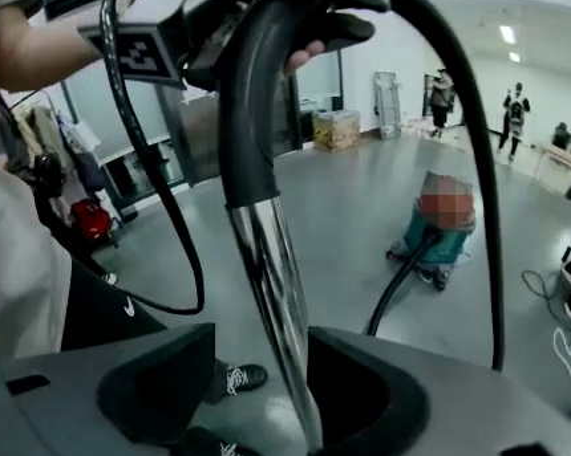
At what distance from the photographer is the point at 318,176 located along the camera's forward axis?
2.13 metres

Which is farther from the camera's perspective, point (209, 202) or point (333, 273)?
point (209, 202)

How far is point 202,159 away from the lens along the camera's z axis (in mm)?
2310

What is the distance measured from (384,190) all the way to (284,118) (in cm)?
174.2

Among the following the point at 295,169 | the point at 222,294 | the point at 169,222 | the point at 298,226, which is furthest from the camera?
the point at 295,169

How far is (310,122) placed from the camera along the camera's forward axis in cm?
294.6

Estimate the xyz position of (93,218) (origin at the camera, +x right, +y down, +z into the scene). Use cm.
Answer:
(-171.3, -9.7, 132.8)

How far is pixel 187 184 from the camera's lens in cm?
231.3

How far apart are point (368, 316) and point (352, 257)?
1.250ft

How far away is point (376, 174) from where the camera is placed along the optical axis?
208.1cm

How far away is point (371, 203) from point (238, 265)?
46.24 inches

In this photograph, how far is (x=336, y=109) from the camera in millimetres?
3155

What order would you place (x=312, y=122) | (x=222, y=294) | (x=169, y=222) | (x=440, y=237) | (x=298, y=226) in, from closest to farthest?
(x=440, y=237) < (x=222, y=294) < (x=298, y=226) < (x=169, y=222) < (x=312, y=122)

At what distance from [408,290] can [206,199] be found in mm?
1938

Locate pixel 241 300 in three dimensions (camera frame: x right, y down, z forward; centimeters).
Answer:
(-23.0, 38.5, 100.6)

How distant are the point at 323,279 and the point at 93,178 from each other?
1884mm

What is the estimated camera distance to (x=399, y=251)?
1064 millimetres

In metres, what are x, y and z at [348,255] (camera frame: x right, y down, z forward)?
(0.381, 0.162, 1.197)

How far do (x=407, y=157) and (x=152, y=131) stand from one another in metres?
3.18

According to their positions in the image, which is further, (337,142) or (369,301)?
(337,142)

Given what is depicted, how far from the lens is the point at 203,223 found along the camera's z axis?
5.427 feet

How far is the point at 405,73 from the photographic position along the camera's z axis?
3.10 meters

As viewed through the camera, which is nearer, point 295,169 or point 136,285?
point 136,285
